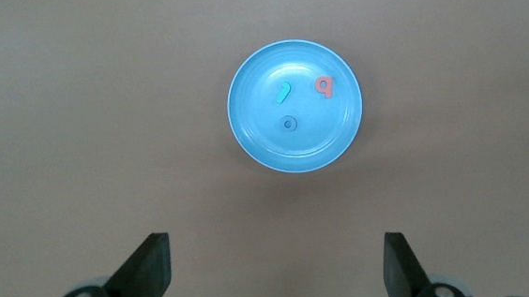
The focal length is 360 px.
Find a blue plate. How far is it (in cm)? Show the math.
Position in the image: (294, 101)
Opposite edges: (228, 106), (361, 106)
Span in pixels = 361 - 228 = 133 px
True span ≈ 19.5 cm
Depth = focal length × true span / span in pixels = 360 × 19.5 / 133 = 52.8 cm
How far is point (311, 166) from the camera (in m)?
0.55
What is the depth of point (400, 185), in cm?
57.3
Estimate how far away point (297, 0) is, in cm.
53.7
